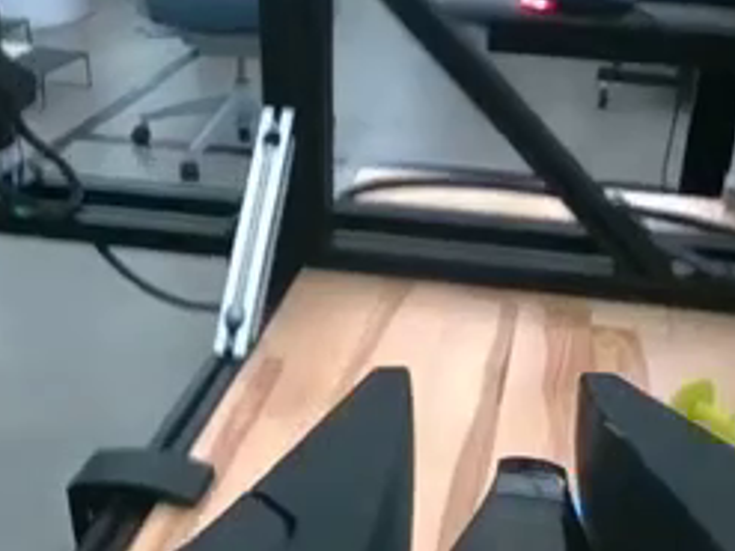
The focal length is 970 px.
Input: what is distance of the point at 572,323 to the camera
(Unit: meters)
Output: It's roughly 0.589 m from the lens.
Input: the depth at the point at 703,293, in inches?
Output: Approximately 23.3 in.
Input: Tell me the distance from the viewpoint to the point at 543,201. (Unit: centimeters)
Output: It's about 68.9 cm away.
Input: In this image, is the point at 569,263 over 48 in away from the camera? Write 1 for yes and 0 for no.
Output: 0
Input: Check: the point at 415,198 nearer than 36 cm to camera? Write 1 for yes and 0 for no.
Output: 0
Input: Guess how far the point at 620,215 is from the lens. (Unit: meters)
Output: Its depth is about 0.584 m.
